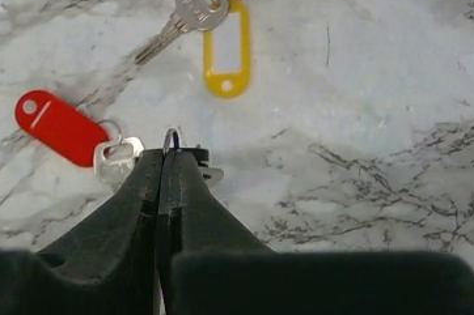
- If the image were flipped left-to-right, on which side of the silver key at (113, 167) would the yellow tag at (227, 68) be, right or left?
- Left.
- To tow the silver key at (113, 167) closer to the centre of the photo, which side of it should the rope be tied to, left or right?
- Right.
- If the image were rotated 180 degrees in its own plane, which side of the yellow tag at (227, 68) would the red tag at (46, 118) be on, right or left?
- Right.
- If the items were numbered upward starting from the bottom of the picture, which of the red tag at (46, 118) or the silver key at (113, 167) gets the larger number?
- The red tag.
